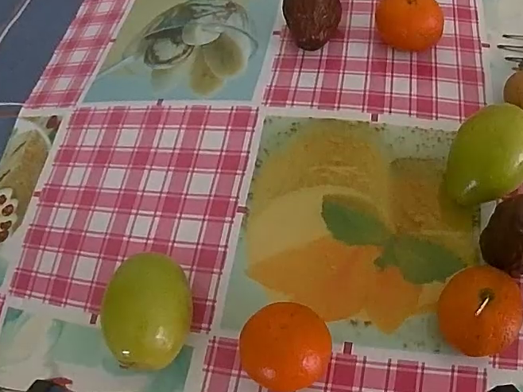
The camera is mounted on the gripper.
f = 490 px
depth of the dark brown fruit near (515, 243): 16.7 centimeters.
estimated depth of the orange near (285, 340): 18.0 centimeters.
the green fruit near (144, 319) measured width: 3.7 centimeters.
